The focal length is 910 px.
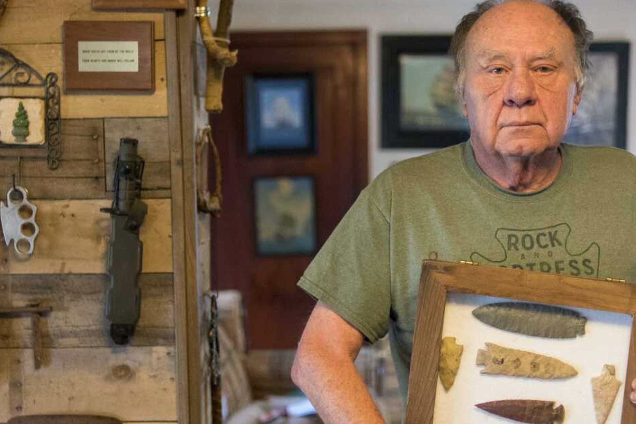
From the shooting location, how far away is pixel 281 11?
5770 millimetres

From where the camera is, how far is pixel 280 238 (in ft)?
19.3

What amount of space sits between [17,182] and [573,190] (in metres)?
1.07

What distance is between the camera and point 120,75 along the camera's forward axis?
1.79 metres

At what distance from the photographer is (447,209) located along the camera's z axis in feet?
4.61

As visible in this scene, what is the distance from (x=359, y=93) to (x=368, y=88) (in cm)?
7

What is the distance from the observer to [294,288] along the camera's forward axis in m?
5.92

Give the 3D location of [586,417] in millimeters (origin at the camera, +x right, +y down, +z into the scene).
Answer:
(392, 300, 1322)

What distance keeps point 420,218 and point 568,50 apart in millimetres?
353

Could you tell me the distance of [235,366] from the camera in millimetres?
4110

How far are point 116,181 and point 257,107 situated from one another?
4075 mm

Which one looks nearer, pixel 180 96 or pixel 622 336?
pixel 622 336

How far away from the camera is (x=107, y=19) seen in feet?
5.87

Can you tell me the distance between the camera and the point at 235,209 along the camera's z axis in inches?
232

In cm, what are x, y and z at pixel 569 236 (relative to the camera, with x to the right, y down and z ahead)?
(38, 4, 138)

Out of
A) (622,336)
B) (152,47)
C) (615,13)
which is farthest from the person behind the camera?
(615,13)

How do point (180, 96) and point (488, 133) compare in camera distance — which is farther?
point (180, 96)

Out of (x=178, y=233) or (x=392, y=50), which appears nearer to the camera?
(x=178, y=233)

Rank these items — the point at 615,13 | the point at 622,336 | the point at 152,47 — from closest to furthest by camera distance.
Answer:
1. the point at 622,336
2. the point at 152,47
3. the point at 615,13

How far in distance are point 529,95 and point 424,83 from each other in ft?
14.6

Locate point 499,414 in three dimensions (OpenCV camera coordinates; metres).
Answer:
(0.27, 0.30, 1.33)

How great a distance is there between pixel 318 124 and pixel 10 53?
4.07 m

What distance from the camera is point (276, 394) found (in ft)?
14.5
